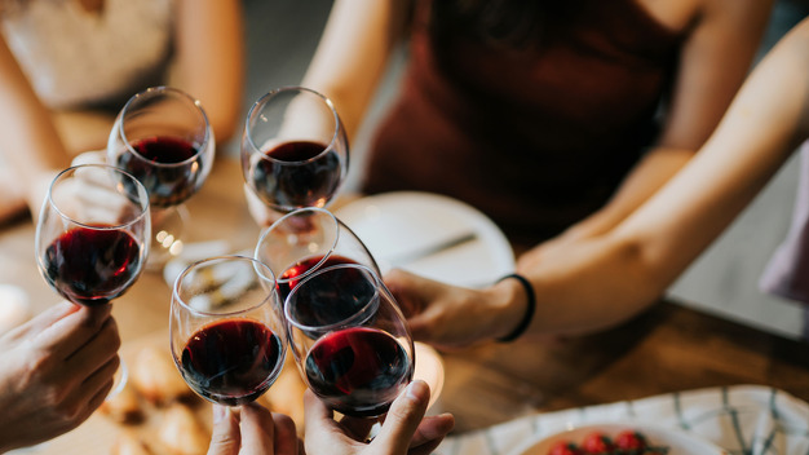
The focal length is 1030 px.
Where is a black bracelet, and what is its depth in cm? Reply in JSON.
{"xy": [525, 312], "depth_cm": 104.4}
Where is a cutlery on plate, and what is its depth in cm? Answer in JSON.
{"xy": [428, 250], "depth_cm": 117.6}
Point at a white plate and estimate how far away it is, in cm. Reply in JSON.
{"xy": [428, 230], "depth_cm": 120.0}
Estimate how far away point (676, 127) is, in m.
1.250
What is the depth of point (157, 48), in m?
1.599
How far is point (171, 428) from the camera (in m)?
1.034
